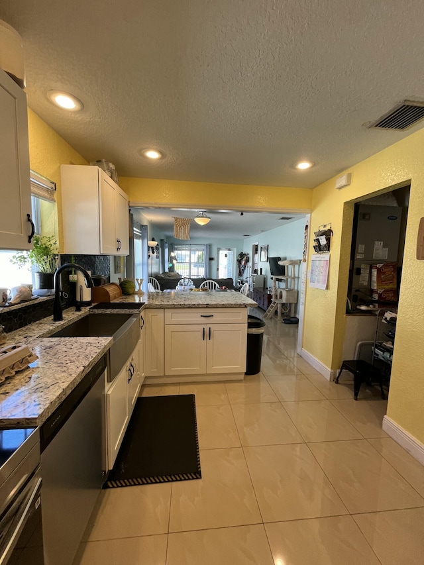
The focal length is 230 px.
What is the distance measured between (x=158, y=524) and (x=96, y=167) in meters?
2.50

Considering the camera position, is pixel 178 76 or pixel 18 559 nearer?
pixel 18 559

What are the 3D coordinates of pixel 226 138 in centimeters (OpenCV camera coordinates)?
(12, -118, 190)

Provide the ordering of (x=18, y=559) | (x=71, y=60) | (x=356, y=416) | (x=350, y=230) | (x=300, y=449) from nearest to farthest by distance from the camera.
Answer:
(x=18, y=559)
(x=71, y=60)
(x=300, y=449)
(x=356, y=416)
(x=350, y=230)

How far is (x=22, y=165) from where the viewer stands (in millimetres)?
1115

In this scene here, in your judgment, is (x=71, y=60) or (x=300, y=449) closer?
(x=71, y=60)

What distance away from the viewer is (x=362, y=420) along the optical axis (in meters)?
2.07

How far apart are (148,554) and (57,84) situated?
8.32 feet

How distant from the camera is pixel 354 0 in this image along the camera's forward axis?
886mm

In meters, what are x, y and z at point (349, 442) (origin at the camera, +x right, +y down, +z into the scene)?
(1.08, 1.26, 1.83)

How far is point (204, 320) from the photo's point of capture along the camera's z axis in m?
2.54

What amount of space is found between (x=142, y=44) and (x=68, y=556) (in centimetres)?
225

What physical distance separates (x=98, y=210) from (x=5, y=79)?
3.49 ft

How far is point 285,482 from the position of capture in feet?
4.86

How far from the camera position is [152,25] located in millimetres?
1006

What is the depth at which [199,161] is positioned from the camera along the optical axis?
2367 millimetres

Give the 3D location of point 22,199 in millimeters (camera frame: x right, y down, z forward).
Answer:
(-923, -404, 1131)

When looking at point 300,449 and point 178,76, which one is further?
point 300,449

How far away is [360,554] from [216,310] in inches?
73.6

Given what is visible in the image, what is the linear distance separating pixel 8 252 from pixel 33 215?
0.38 meters

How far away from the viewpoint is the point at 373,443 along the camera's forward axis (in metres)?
1.82

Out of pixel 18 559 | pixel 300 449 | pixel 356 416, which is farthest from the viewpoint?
pixel 356 416

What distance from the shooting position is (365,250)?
9.11 ft
